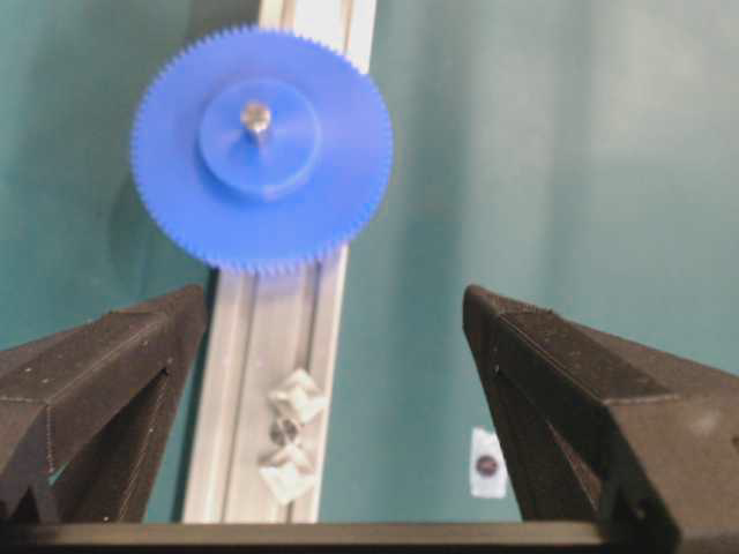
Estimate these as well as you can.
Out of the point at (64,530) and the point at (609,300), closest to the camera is the point at (64,530).
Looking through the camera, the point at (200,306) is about 16 centimetres away.
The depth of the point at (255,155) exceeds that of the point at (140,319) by 17 centimetres.
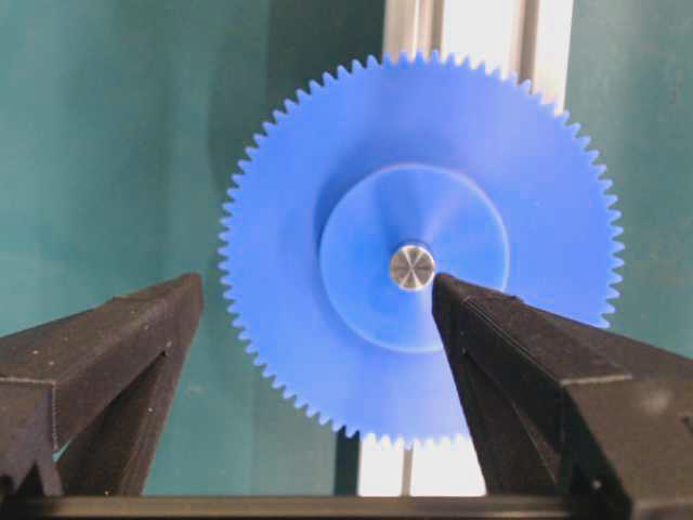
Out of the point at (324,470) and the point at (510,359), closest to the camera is the point at (510,359).
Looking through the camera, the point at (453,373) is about 15 centimetres away.
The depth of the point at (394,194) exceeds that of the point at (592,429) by 7 centimetres.
